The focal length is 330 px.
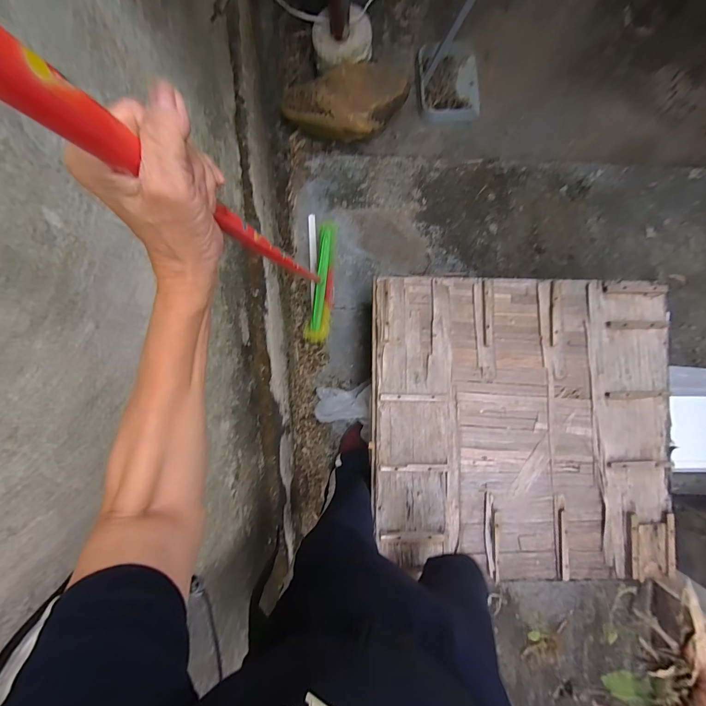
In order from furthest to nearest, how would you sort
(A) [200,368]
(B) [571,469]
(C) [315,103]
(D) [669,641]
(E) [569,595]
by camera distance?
(E) [569,595]
(C) [315,103]
(B) [571,469]
(D) [669,641]
(A) [200,368]

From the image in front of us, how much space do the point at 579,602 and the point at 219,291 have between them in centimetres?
154.0

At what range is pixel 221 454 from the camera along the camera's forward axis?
0.570m

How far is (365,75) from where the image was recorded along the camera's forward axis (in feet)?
3.477

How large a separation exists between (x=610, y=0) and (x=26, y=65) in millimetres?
2234

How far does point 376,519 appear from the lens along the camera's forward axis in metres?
0.902

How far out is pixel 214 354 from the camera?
57.7 centimetres

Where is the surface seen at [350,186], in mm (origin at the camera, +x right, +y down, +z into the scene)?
(-11, -609, 1198)

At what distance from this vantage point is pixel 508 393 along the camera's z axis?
93.4 centimetres

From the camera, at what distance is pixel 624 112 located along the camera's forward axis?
55.06 inches

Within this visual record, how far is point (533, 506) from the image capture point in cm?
92.4

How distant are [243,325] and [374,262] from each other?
1.961 feet

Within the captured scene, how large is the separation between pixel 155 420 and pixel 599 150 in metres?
1.814

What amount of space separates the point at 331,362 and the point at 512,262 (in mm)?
761

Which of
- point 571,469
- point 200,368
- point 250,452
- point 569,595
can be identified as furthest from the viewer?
point 569,595

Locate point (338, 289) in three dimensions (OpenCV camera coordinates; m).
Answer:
(-0.050, -0.226, 1.163)

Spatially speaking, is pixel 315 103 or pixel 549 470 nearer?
pixel 549 470

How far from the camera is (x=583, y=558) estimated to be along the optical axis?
92.4cm

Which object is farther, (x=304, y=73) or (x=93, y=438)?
(x=304, y=73)

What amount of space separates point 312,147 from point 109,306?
1177mm

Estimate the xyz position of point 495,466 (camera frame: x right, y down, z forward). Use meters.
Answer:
(0.400, 0.318, 0.918)

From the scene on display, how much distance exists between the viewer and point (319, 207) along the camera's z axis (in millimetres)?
1179

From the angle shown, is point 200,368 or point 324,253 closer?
point 200,368
